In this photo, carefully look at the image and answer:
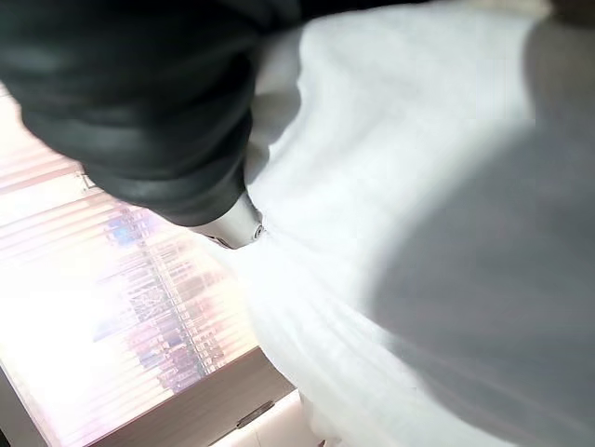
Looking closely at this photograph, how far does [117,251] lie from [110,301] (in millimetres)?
170

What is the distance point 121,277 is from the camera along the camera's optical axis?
1.013 m

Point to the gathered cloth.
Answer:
(307,280)

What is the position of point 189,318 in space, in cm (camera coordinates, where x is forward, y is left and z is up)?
(111.5, 35.7, -30.4)

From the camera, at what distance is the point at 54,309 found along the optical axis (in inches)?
37.24

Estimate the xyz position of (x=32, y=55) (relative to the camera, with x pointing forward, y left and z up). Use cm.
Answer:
(9.3, 8.1, 5.8)

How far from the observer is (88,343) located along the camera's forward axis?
3.247 feet

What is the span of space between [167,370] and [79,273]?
0.463 m

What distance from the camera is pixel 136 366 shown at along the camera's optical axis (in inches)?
41.39

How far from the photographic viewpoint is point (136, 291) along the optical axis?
1.035 meters

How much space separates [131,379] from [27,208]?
2.162 ft

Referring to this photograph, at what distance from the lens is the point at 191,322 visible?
3.674ft

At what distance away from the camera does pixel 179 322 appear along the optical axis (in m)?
1.103

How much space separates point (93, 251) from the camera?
3.199 feet

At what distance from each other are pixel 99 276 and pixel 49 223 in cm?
21.6
